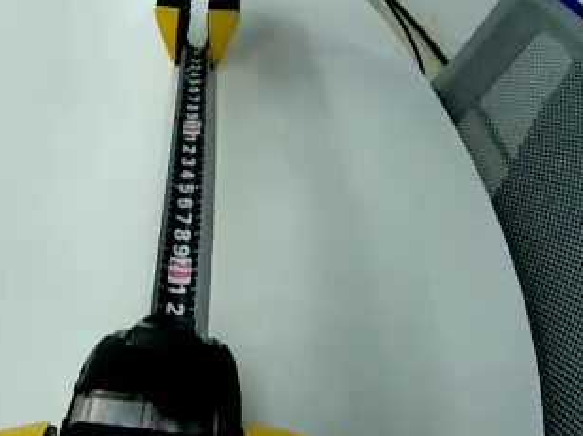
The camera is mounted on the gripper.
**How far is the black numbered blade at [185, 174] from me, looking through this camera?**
around 217 mm

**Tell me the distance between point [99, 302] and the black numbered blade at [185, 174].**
around 86 mm

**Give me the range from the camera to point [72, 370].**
around 147 mm

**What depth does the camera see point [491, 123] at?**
around 329 mm

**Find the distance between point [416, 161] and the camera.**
around 290 mm

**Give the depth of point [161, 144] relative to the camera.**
around 241 mm

